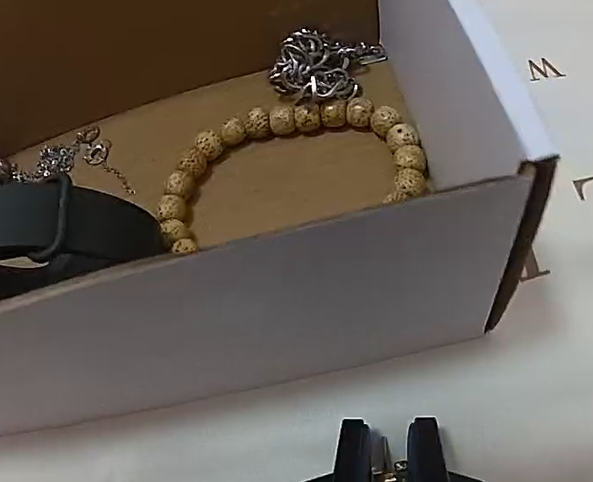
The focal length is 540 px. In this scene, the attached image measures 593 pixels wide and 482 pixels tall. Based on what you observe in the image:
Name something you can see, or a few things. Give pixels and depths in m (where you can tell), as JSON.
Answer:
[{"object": "small stud earring", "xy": [384, 473]}, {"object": "box", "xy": [170, 329], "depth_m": 0.096}]

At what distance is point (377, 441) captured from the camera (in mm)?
123

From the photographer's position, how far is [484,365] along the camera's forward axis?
0.417 feet

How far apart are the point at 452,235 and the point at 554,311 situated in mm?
66

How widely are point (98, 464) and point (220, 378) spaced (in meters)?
0.049

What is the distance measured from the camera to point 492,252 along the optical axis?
91 millimetres

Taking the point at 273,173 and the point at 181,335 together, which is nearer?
the point at 181,335

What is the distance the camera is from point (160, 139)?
0.186 metres

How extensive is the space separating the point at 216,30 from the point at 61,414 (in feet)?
0.429

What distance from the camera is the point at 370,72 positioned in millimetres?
180

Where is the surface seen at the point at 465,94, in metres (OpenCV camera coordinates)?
(0.032, -0.029, 0.097)

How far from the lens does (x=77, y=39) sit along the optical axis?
16.8cm

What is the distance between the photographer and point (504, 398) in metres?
0.122

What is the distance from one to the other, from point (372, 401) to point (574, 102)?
0.121 metres

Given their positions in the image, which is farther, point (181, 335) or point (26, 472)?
point (26, 472)

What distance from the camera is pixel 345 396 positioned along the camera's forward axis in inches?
5.14

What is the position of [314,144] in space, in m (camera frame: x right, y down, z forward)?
(0.005, -0.031, 0.170)

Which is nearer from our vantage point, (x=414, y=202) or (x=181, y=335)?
(x=414, y=202)
